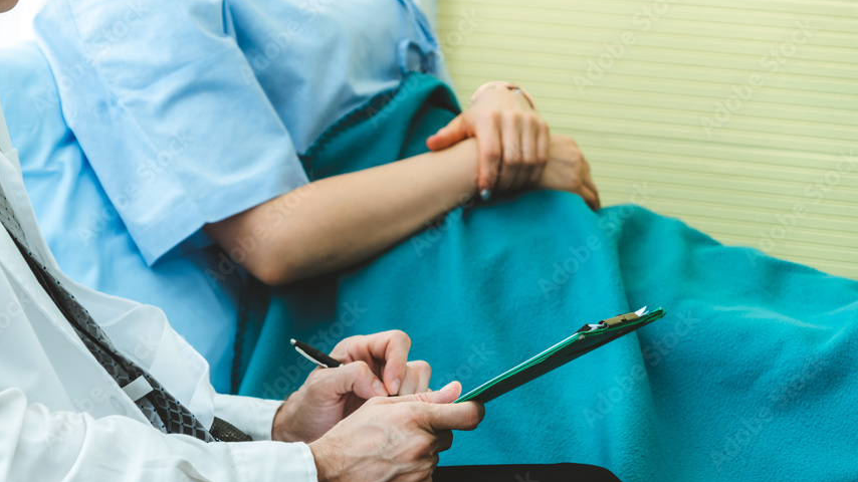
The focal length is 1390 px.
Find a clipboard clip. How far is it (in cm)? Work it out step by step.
Pixel: (615, 320)
Edges: (579, 330), (648, 307)
Span in the image = sqrt((648 - 579)^2 + (330 - 307)^2) = 73 px
True span ≈ 6.0 cm
Distance = focal length * true span / span in the image = 1390 * 6.0 / 73 = 114.2 cm
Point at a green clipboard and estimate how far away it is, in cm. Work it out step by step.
Pixel: (563, 353)
Edges: (456, 400), (661, 309)
Span in the image = sqrt((661 - 456)^2 + (400 - 309)^2) = 224 px
True span ≈ 18.4 cm
Distance = focal length * true span / span in the image = 1390 * 18.4 / 224 = 114.2 cm
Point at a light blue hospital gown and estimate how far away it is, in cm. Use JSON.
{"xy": [207, 100], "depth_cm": 151.8}
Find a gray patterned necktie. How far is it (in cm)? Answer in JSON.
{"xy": [81, 320], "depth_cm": 122.5}
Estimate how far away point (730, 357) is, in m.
1.383
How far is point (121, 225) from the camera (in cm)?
156.5
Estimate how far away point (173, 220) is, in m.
1.488
